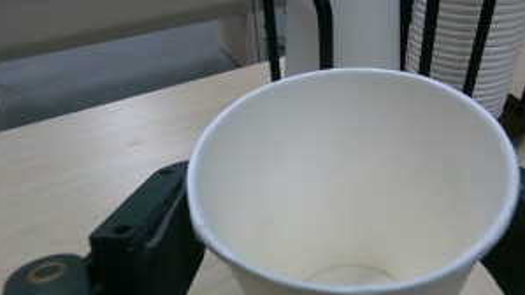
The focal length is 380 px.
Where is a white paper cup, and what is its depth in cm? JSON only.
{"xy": [353, 171], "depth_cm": 11.4}
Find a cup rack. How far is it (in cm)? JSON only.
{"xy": [515, 120], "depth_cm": 27.7}
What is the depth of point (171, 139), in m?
0.29
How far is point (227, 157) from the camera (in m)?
0.09
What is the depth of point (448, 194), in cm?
9.2
